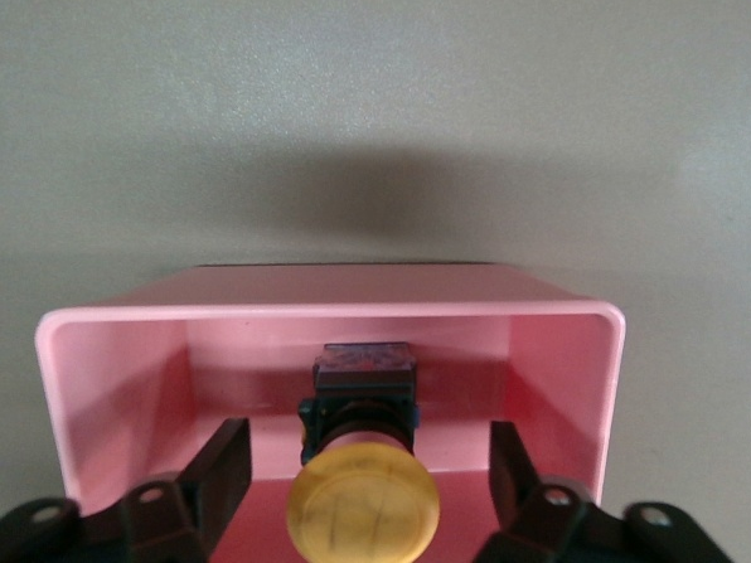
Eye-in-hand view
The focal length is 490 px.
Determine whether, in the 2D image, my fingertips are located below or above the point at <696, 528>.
above
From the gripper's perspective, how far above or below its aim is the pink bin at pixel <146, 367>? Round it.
up: 1 inch
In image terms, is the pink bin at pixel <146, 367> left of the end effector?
yes
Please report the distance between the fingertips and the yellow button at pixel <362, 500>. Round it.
2 inches
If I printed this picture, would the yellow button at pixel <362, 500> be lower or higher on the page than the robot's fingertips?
lower
